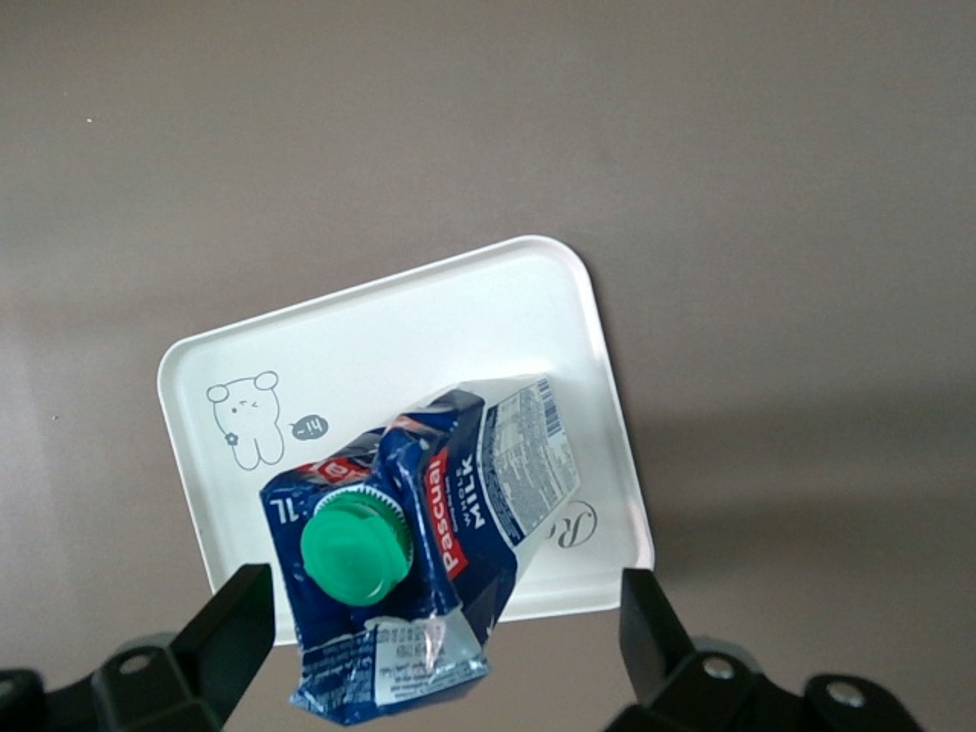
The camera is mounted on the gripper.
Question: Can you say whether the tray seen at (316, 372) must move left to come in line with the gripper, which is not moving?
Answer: No.

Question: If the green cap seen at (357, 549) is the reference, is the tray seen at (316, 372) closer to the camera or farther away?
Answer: Farther.

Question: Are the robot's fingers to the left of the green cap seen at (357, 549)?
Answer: No.

